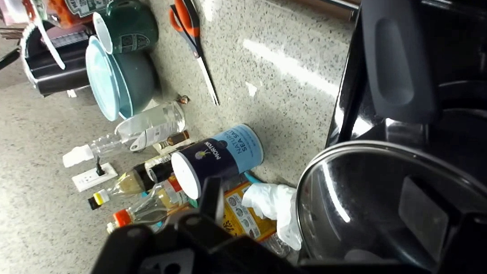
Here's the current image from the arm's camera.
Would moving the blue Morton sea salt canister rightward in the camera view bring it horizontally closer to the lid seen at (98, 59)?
No

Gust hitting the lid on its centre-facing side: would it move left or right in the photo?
Left

